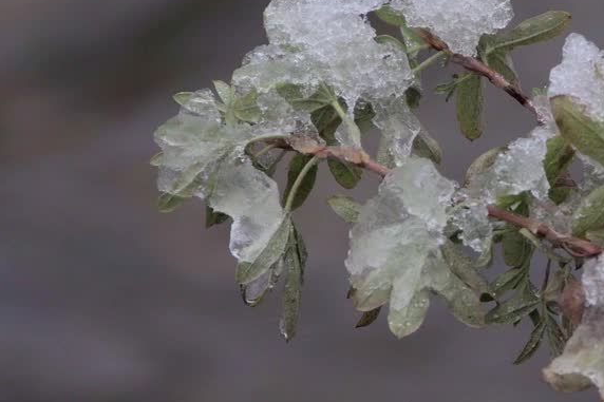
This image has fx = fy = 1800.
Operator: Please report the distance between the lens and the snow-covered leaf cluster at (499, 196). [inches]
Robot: Maybe 10.7 inches.
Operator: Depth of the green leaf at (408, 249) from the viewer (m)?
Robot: Roughly 0.269 meters.
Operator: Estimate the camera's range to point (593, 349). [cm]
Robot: Maybe 24.8 centimeters.
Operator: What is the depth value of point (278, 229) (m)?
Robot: The depth is 0.282 meters.
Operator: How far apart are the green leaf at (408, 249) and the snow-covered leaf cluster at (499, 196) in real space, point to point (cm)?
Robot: Somewhere around 1.6 centimeters.
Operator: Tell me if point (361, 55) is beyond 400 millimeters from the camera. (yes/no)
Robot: no
